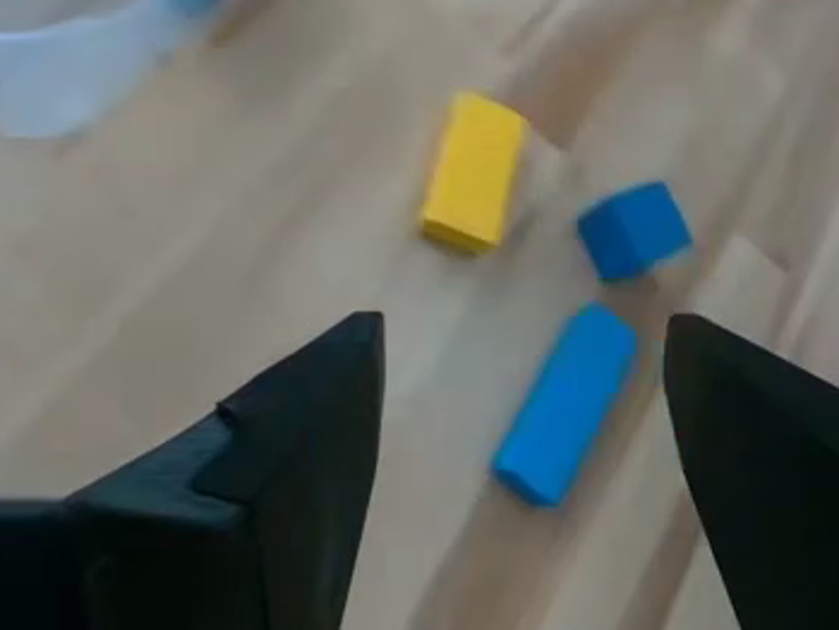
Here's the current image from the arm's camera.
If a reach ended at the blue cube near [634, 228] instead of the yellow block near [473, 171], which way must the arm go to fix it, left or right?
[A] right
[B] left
B
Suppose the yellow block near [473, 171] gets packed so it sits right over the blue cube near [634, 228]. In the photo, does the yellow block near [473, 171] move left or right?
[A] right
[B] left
A
